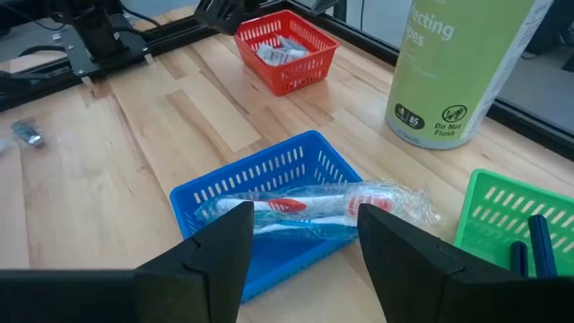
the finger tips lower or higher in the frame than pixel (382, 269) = higher
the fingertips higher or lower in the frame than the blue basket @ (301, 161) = lower
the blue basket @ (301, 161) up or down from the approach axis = down
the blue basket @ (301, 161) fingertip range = 20 cm
